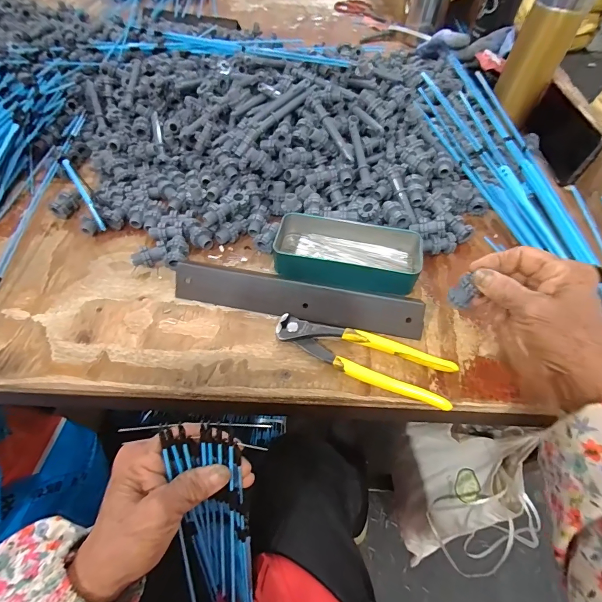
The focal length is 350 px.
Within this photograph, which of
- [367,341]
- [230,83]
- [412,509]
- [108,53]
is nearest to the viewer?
[367,341]

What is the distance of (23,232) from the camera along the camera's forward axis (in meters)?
0.407

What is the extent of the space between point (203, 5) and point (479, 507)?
1247mm

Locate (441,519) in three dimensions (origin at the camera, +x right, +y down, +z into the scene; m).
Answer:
(0.231, 0.361, 0.572)

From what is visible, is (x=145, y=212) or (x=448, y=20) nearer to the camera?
(x=145, y=212)

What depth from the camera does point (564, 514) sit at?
23.3 cm

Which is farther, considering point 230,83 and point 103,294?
point 230,83

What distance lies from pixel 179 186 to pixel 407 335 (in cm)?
33.3

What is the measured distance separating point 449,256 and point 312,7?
910 mm

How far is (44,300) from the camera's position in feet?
1.171

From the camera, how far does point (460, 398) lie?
30.6 centimetres

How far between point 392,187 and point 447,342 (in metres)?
0.199

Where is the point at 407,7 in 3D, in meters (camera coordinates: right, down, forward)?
(0.239, -0.661, 0.781)

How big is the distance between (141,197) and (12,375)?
23.6cm

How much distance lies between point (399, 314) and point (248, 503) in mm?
271

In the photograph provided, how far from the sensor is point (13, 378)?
30.6 centimetres

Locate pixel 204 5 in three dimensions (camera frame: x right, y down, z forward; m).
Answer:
(-0.251, -0.771, 0.906)

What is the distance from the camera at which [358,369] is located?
0.312m

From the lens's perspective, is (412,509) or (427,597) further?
(427,597)

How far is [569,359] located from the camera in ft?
0.798

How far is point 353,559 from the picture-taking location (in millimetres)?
358

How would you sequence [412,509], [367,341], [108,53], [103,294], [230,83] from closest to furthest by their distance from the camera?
[367,341] → [103,294] → [230,83] → [108,53] → [412,509]

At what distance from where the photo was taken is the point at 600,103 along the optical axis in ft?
6.749
